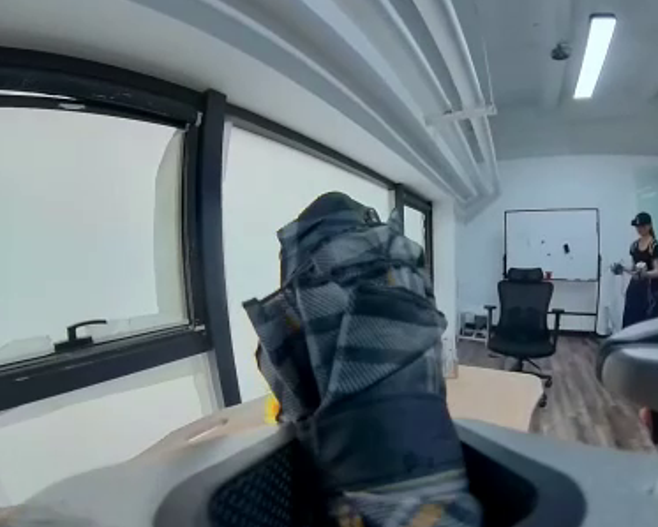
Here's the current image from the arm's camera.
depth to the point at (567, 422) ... 3.7 ft.
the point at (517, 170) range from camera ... 8.8 ft.
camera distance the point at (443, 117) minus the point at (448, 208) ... -4.3 ft.
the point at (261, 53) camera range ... 2.4 ft.
